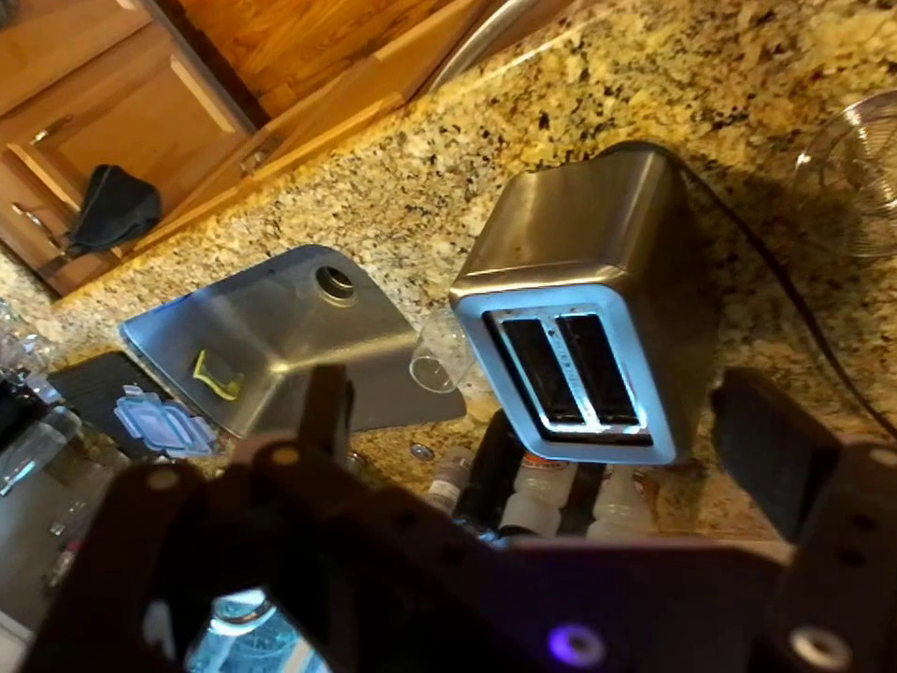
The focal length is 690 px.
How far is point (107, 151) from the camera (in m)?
1.761
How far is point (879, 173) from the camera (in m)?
0.597
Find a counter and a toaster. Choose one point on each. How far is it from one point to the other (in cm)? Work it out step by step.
Counter: pixel (704, 75), depth ≈ 59.9 cm
Toaster: pixel (591, 290), depth ≈ 55.7 cm
Gap across the image ≈ 21.9 cm
Depth gap = 59.9 - 55.7 = 4.2 cm
Straight-line distance = √(gap across the image² + depth gap²) = √(21.9² + 4.2²) = 22.3 cm
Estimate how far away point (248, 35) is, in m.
1.905
